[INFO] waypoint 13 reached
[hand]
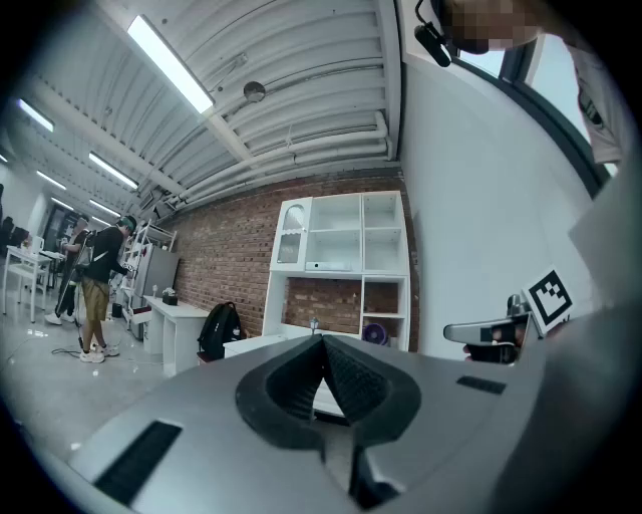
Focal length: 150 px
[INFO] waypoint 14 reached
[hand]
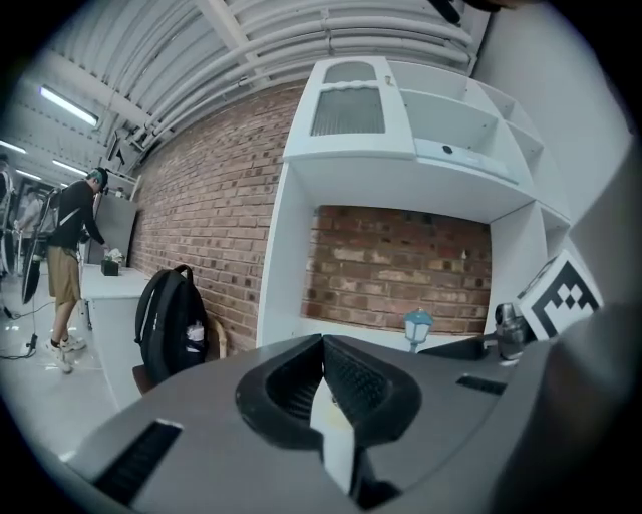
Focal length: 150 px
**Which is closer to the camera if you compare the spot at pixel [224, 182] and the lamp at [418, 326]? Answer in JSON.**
{"value": "lamp at [418, 326]"}

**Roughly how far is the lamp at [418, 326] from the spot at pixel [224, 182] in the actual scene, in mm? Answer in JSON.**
{"value_mm": 1164}

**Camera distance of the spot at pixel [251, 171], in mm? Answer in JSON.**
{"value_mm": 760}

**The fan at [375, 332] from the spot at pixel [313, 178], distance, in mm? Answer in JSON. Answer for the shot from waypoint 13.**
{"value_mm": 1777}

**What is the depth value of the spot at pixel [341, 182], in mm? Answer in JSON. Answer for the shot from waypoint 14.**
{"value_mm": 401}

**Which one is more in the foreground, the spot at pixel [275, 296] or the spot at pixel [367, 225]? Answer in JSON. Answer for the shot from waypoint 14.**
{"value": "spot at pixel [275, 296]"}

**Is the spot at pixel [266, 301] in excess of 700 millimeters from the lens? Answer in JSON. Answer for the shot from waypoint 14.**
{"value": false}

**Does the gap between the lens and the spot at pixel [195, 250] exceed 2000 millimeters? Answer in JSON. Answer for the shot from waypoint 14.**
{"value": false}

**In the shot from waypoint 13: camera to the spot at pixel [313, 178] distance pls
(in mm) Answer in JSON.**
{"value_mm": 1774}

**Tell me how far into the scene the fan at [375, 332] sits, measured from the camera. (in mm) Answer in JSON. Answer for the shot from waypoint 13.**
{"value_mm": 870}

